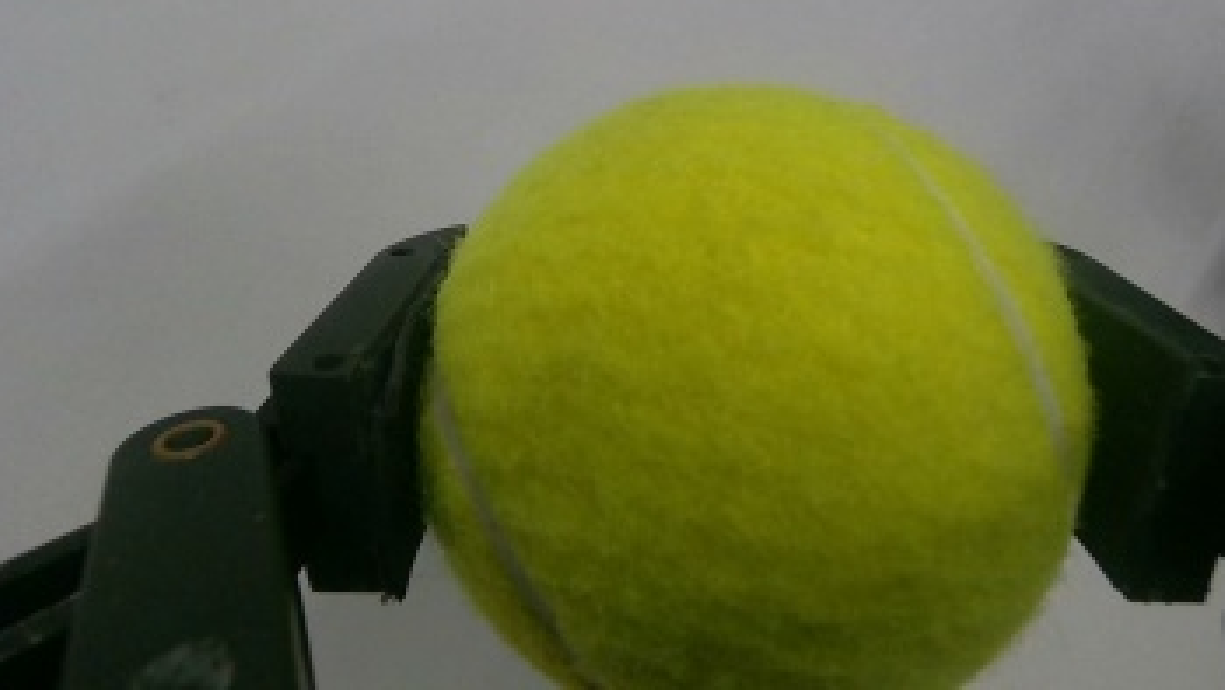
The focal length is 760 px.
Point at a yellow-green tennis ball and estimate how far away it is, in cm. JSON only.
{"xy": [761, 415], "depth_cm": 5.2}
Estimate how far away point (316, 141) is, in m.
0.161
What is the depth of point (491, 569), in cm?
6.1
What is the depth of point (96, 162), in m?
0.146
